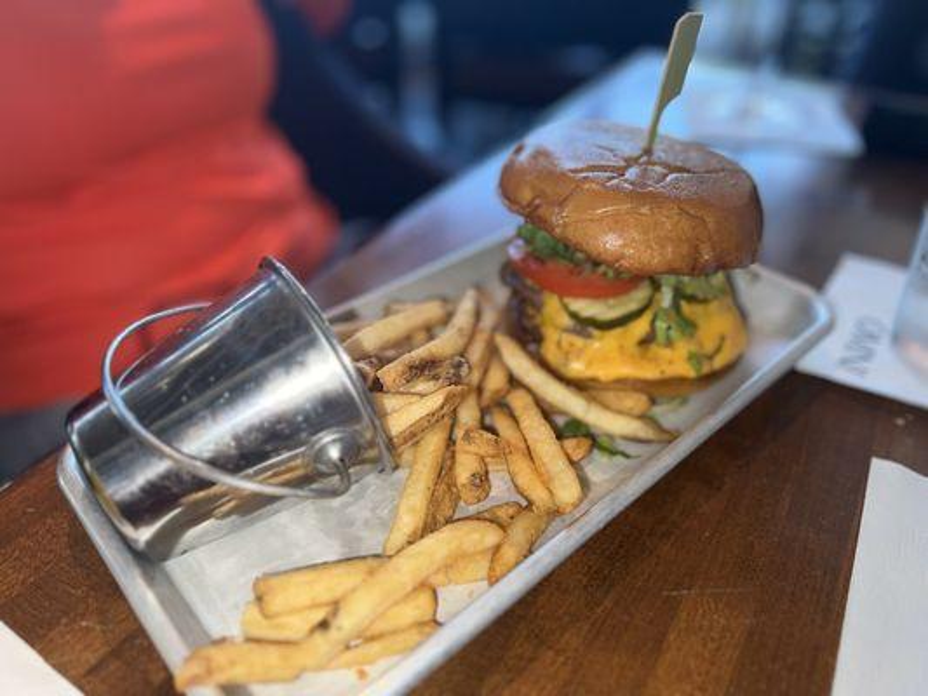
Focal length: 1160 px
[INFO] depth reading for the melted cheddar cheese slice at pixel (638, 350): 50 cm
[INFO] the metal bucket camera depth: 38 cm
[INFO] front-most of the point at (30, 239), the glazed brioche bun: The glazed brioche bun
